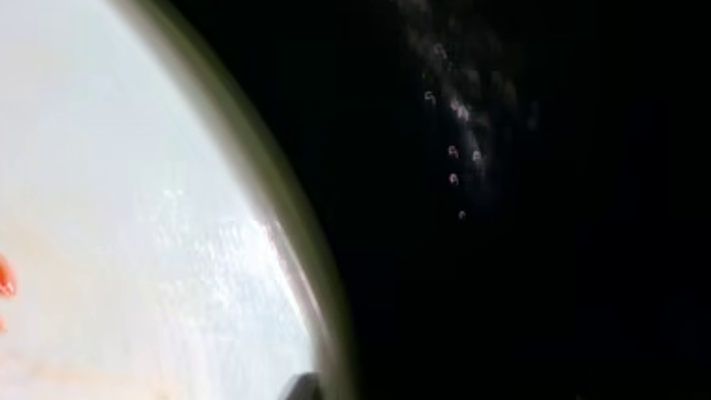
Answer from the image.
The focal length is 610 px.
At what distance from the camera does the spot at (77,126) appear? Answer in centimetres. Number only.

10.0

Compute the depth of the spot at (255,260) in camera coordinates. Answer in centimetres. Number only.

9.5

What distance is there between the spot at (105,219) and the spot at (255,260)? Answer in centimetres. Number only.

2.9

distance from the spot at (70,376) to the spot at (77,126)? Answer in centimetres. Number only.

5.2

